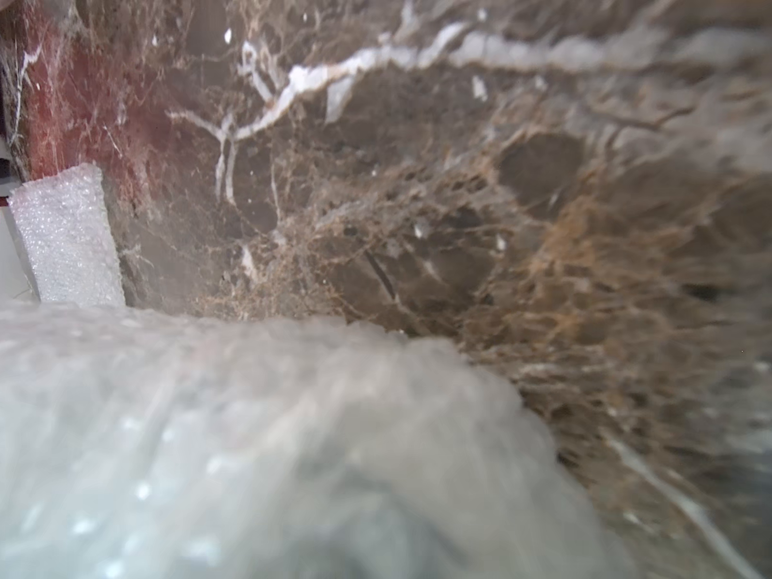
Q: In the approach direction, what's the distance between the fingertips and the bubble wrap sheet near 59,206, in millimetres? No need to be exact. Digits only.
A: 193
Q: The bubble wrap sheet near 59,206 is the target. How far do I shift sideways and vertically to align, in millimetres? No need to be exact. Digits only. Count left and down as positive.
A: 254, -27
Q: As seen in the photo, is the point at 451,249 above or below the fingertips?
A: above
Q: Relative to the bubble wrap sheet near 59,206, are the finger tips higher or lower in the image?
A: lower
